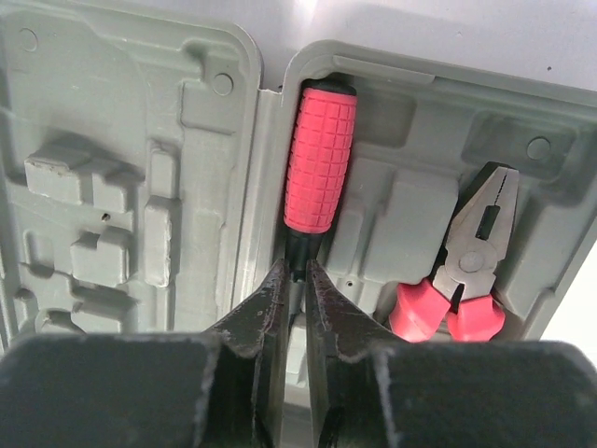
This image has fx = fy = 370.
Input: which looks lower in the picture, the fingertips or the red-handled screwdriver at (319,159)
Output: The fingertips
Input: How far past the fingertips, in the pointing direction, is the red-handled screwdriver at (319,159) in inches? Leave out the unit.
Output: 0.6
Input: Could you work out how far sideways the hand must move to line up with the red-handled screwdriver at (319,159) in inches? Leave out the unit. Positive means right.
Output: 0.3
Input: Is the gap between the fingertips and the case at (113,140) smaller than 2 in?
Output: Nope
